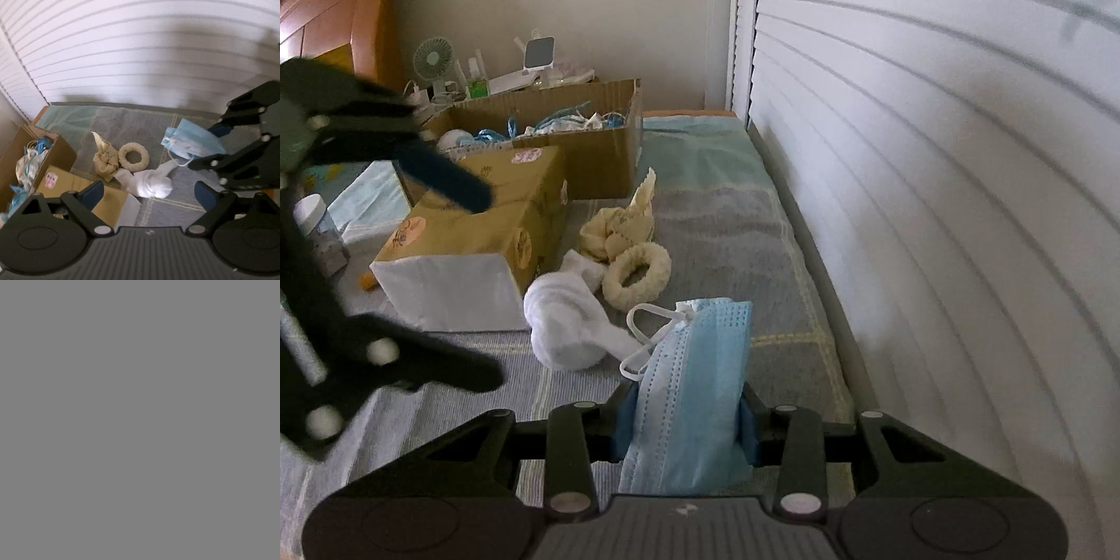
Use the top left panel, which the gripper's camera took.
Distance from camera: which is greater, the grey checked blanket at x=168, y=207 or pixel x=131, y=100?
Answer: pixel x=131, y=100
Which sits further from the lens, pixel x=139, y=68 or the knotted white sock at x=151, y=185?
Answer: pixel x=139, y=68
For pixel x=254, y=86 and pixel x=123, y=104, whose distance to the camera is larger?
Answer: pixel x=123, y=104
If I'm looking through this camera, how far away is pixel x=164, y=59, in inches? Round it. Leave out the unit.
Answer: 9
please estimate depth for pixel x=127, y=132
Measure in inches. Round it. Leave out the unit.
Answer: 11
